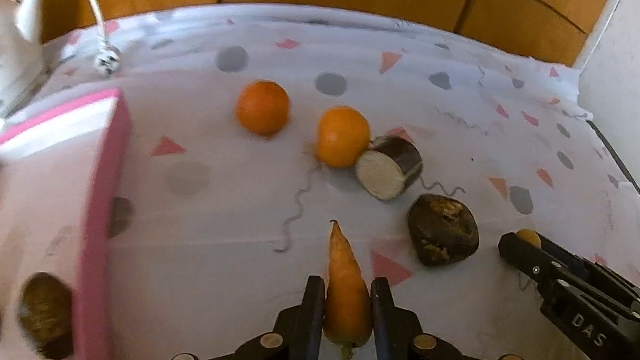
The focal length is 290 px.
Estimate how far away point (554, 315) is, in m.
0.101
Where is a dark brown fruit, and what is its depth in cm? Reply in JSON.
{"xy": [443, 232], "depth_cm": 15.1}
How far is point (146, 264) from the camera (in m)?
0.122
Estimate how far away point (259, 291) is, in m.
0.132
